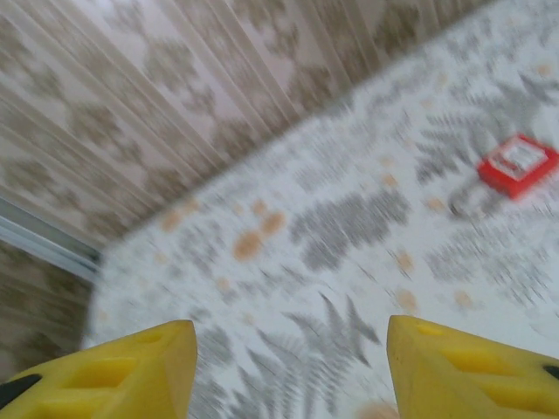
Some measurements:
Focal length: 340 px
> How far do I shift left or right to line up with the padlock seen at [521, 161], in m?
0.191 metres to the right
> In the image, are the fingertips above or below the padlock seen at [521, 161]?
below
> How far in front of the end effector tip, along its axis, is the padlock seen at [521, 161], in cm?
19.4 centimetres
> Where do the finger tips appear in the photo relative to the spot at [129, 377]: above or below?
above
